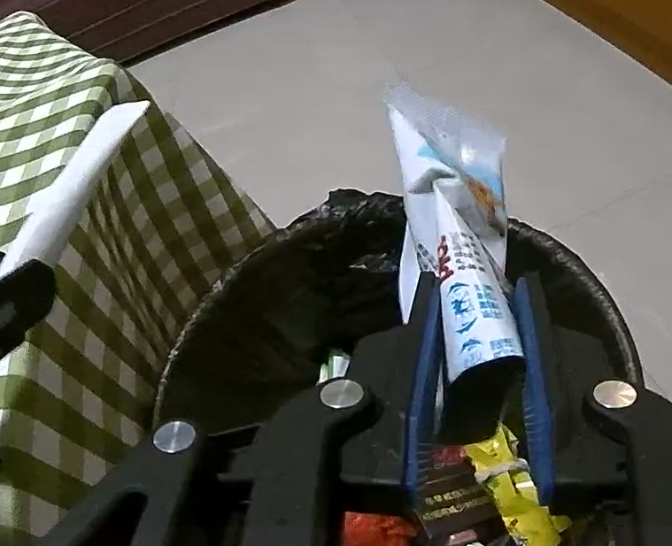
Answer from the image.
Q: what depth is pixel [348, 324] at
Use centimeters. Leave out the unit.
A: 32.8
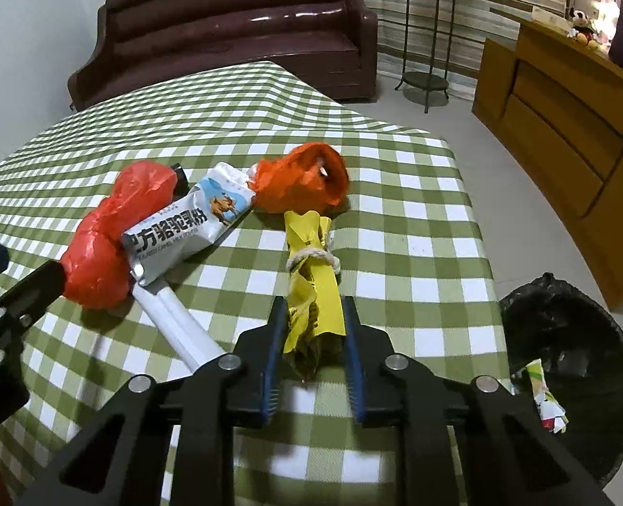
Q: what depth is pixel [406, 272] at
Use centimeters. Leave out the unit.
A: 14.9
